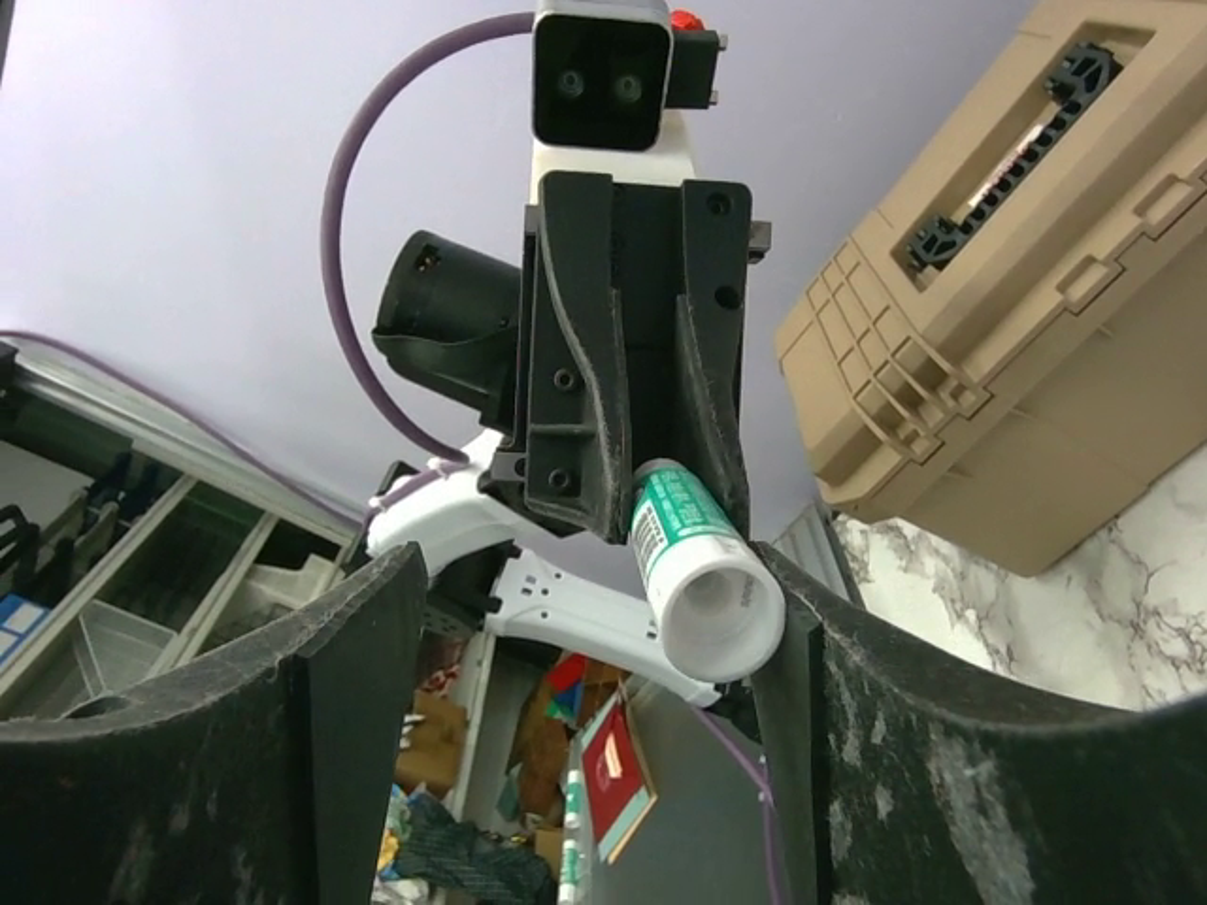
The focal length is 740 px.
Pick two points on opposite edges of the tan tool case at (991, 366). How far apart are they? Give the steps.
Real size ≈ 34.7 cm
Edges: (991, 66), (991, 559)
Size in pixels = 559 − 66 = 493 px
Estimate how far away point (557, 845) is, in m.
2.169
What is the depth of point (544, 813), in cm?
246.7
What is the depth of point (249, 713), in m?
0.076
